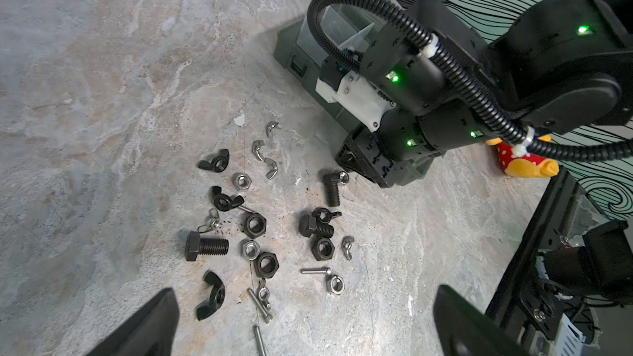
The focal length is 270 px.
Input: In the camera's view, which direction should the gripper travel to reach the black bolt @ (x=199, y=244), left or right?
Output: left
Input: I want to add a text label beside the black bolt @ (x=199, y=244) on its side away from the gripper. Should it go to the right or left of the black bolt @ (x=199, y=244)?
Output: left
